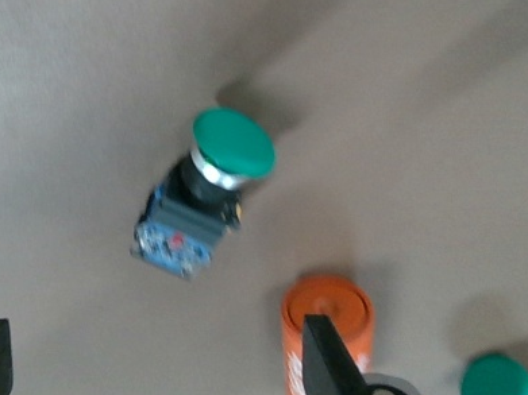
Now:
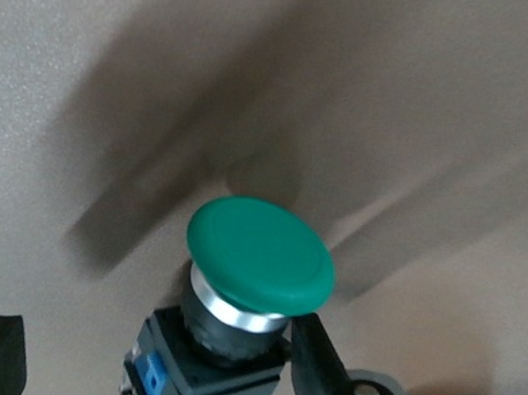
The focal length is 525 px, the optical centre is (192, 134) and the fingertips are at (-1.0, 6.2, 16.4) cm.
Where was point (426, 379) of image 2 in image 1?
[310, 261]
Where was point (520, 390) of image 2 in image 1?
[372, 268]
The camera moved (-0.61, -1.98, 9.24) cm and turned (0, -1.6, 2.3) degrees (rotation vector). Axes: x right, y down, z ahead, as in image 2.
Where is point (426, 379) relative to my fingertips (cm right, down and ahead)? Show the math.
Match in image 1: (310, 261)
Lens distortion: small
Without the rotation = (310, 261) rotated by (0, 1.6, -2.3) degrees = (331, 257)
Parallax in y = 257 − 379 = -122 px
Pixels from centre = 257 − 134 = 123 px
Depth = (focal length × move down − pixels from centre × move ahead) / parallax = (525 × (-1.98) − 123 × 9.24) / (-122) = (-1039.5 − 1136.52) / (-122) = -2176.02 / (-122) = 17.8 cm
Right of the camera ≈ 8.1 cm
Down from the camera ≈ 8.5 cm
Offset = (right, down, depth) − fingertips = (8.1, 8.5, 17.8) − (-1.0, 6.2, 16.4) = (9.1, 2.3, 1.4) cm
Between the fingers? no
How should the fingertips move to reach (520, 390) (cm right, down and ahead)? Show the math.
Match in image 1: (372, 268)
Lens distortion: small
Without the rotation = (372, 268) rotated by (0, 1.6, -2.3) degrees = (394, 262)
Parallax in y = 262 − 390 = -128 px
Pixels from centre = 262 − 134 = 128 px
Depth = (focal length × move down − pixels from centre × move ahead) / parallax = (525 × (-1.98) − 128 × 9.24) / (-128) = (-1039.5 − 1182.72) / (-128) = -2222.22 / (-128) = 17.4 cm
Right of the camera ≈ 11.1 cm
Down from the camera ≈ 8.6 cm
Offset = (right, down, depth) − fingertips = (11.1, 8.6, 17.4) − (-1.0, 6.2, 16.4) = (12.1, 2.4, 1.0) cm
Between the fingers? no
